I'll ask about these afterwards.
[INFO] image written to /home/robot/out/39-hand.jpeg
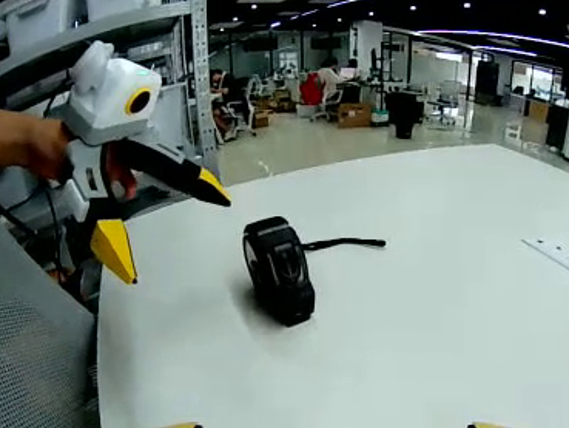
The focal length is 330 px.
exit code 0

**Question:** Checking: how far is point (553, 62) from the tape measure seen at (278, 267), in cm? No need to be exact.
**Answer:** about 676 centimetres

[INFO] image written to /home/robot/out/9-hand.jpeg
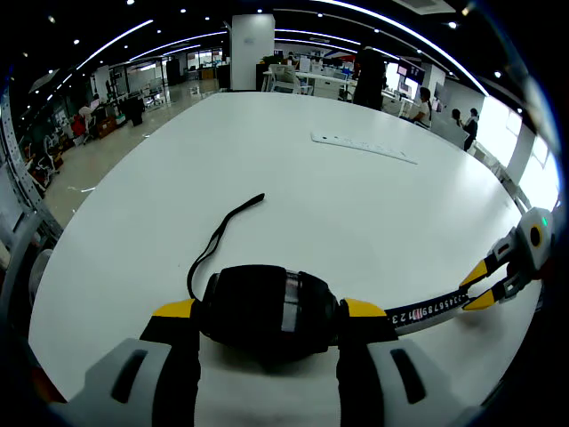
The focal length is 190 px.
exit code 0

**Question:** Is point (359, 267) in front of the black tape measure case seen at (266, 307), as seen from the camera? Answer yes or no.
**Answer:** no

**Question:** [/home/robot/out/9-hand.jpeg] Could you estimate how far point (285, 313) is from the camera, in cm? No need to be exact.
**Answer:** about 7 centimetres

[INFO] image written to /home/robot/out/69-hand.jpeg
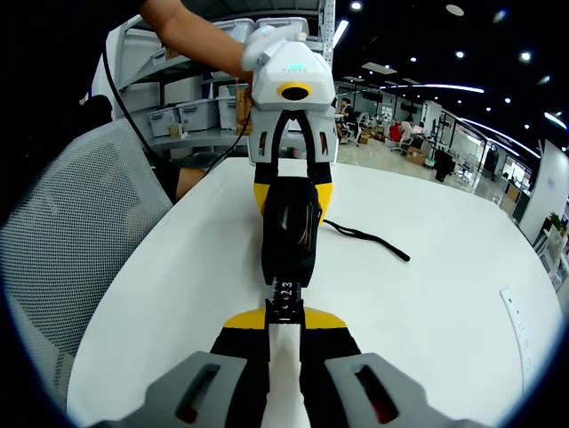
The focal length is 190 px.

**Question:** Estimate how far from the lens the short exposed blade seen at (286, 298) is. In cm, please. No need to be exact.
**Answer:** about 12 centimetres

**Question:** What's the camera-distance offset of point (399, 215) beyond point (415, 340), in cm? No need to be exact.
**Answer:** about 18 centimetres

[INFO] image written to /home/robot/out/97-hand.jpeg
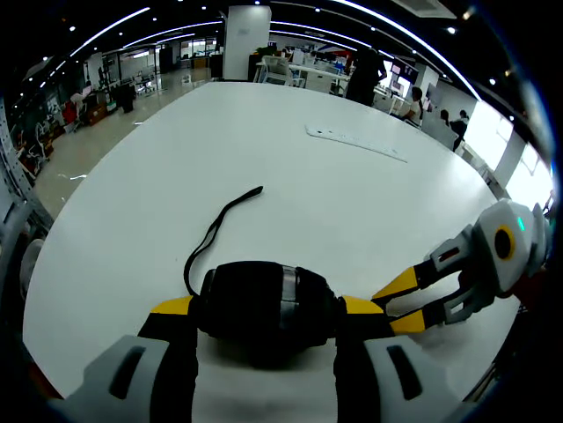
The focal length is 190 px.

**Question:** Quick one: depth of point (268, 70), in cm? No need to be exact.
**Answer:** about 223 centimetres

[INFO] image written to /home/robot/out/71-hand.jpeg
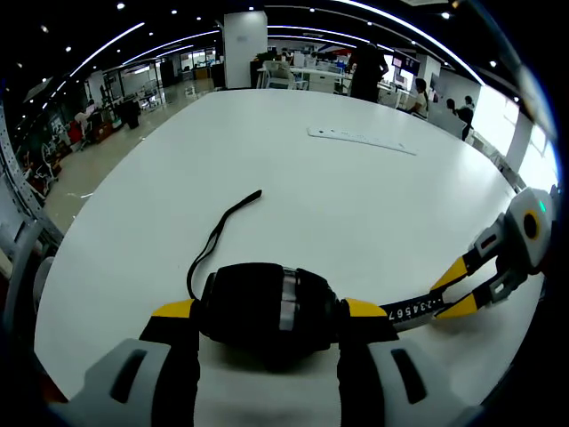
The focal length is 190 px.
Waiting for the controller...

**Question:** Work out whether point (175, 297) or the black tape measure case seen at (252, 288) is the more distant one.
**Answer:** point (175, 297)

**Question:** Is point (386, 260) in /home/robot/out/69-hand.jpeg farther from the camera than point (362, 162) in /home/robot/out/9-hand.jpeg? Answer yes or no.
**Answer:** no

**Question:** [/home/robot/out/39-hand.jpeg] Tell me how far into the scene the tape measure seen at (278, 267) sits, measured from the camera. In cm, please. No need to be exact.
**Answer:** about 27 centimetres

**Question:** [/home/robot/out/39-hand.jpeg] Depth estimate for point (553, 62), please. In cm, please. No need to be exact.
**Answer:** about 404 centimetres

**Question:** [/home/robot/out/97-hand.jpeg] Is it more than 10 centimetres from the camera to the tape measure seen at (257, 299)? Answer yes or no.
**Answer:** no

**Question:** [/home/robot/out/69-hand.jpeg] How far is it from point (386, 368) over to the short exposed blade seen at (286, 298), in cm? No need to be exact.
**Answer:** about 9 centimetres

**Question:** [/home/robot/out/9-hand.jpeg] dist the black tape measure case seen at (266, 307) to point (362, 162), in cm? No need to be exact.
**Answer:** about 35 centimetres

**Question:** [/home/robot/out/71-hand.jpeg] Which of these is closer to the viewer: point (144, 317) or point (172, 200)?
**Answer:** point (144, 317)

